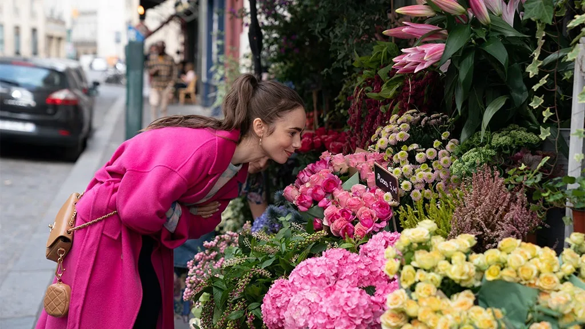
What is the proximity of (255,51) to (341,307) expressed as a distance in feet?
8.77

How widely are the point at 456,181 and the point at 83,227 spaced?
1.38 m

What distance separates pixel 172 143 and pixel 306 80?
2.19 m

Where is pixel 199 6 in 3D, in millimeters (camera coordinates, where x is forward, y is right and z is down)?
(22172, -3246, -5524)

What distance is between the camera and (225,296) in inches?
84.8

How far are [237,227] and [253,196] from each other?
760mm

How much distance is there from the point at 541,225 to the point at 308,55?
8.87 feet

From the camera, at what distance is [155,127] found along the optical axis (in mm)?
2441

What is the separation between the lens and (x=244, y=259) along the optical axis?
2.24 m

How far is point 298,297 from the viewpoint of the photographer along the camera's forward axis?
1.74 m

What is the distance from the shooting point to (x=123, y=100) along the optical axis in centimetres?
2294

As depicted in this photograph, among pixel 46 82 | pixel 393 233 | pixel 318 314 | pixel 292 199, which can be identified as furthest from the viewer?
pixel 46 82

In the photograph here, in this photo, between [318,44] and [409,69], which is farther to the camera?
[318,44]

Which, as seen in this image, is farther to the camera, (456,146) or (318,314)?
(456,146)

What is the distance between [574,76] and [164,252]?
64.5 inches

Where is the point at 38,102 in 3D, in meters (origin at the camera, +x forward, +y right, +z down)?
(9.37, -3.75, -0.92)

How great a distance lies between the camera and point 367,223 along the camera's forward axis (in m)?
2.12

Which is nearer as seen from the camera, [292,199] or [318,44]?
[292,199]

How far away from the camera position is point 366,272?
1.84 metres

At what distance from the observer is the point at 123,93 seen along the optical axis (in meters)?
27.0

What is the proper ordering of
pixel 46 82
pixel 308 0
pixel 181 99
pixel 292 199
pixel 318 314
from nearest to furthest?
1. pixel 318 314
2. pixel 292 199
3. pixel 308 0
4. pixel 46 82
5. pixel 181 99

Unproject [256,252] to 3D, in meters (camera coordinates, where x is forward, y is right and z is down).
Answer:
(2.24, -0.13, 0.31)

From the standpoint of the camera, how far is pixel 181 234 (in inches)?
96.3
